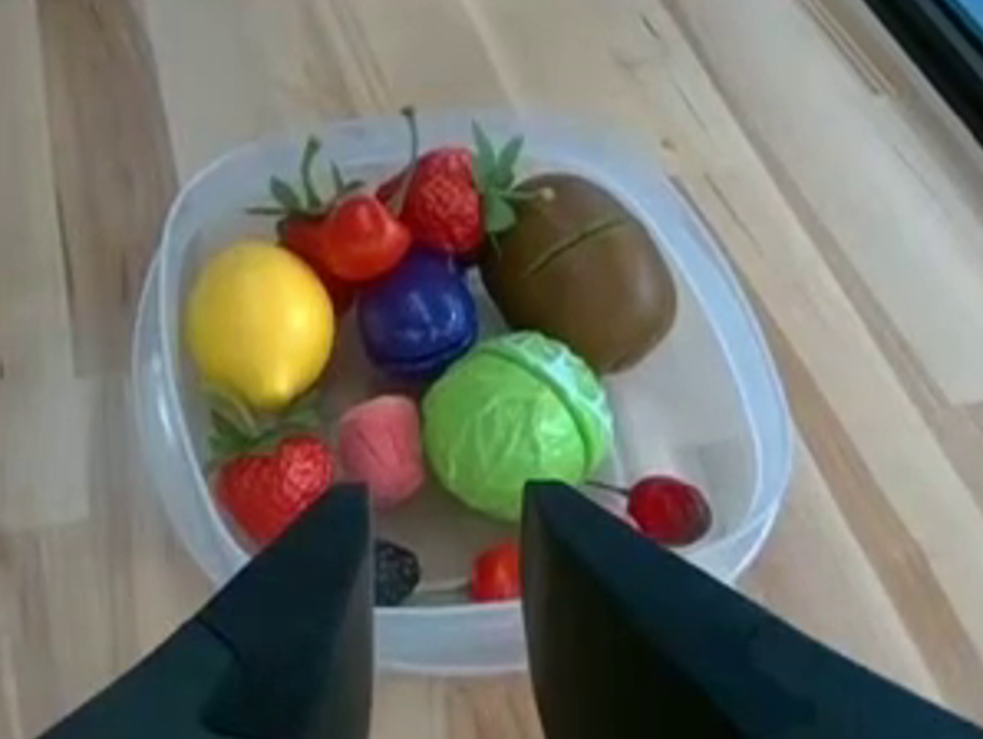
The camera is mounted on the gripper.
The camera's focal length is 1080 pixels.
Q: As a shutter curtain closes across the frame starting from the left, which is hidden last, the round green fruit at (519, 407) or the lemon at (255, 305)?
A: the round green fruit
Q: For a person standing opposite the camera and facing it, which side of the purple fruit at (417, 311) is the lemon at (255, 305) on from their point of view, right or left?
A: right
